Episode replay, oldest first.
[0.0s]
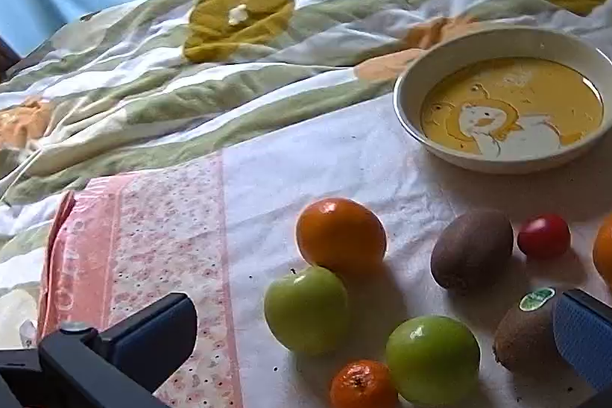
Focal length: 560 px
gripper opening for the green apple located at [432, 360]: 5.1 centimetres
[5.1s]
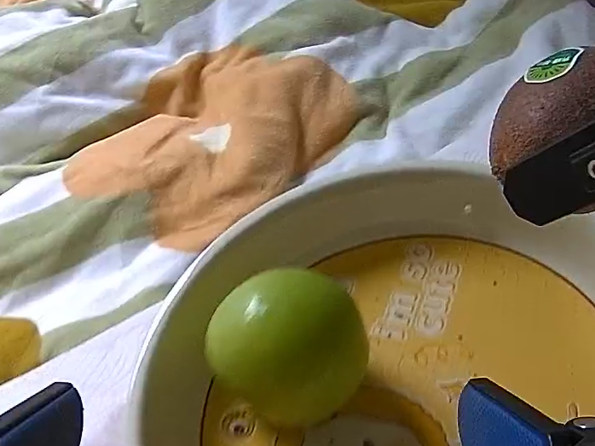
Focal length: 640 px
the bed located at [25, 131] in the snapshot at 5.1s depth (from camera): 64.2 centimetres
